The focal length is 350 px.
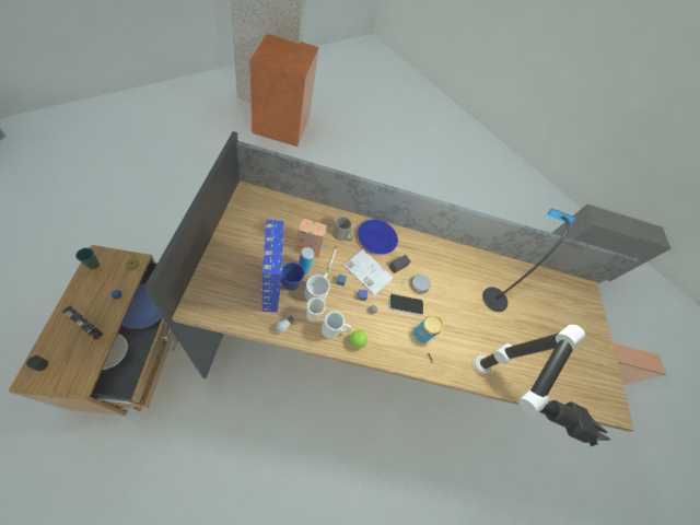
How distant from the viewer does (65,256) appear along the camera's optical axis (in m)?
2.17

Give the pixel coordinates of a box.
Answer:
(311, 236)

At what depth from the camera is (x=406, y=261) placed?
1.50 m

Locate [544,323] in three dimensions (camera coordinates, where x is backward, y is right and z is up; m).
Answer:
(-1.558, 0.875, -0.274)

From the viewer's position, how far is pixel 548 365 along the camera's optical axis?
0.97m

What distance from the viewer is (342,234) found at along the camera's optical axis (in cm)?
150.0

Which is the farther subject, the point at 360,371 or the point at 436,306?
the point at 360,371

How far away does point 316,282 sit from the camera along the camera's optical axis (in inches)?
54.76

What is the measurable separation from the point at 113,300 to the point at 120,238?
0.86 m

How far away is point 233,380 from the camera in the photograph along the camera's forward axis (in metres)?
2.02

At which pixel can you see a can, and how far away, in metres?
[420, 283], 1.477 metres

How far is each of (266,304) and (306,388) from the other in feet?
3.41

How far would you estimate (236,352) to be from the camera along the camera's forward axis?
6.900ft

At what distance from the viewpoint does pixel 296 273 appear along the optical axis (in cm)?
137.3

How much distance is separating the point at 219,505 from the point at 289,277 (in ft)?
4.14

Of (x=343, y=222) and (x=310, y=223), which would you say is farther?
(x=343, y=222)

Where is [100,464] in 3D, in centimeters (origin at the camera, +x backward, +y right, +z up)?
(-169.9, -122.9, -99.3)

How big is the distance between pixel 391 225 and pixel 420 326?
53.6cm

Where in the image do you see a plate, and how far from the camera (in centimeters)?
[377, 236], 159.5 centimeters

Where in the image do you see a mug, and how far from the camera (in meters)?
(334,323), 1.335 meters

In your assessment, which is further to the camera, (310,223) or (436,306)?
(436,306)
